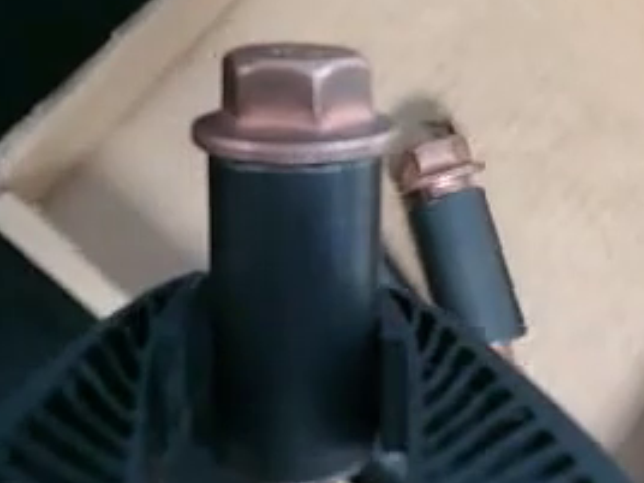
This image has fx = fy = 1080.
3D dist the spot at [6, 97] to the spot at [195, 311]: 13 cm
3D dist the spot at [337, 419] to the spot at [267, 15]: 15 cm
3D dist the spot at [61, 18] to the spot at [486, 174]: 11 cm
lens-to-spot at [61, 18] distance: 25 cm
